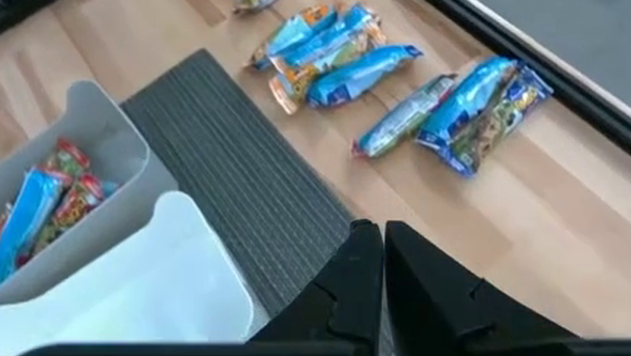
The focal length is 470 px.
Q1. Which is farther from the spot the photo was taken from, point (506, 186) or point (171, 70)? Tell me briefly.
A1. Point (171, 70), by depth.

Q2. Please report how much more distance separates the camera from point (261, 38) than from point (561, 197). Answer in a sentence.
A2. My estimate is 5.7 inches.

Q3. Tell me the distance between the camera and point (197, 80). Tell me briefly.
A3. Depth: 21.4 inches.

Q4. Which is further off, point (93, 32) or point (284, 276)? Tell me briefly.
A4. Probably point (93, 32).

